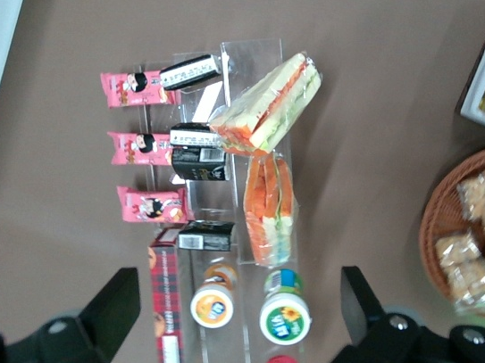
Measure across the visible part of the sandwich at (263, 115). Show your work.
Actual size: about 14.4 cm
Edge pixels: (225, 148), (317, 71)
Size in pixels = sqrt((317 - 225)^2 + (148 - 71)^2) = 120 px
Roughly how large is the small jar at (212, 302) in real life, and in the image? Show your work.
Actual size: about 9.1 cm
Edge pixels: (210, 328), (216, 264)
Size in pixels = sqrt((216 - 210)^2 + (328 - 264)^2) = 64 px
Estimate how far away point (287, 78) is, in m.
0.379
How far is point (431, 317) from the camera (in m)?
0.620
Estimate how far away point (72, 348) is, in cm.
8.6
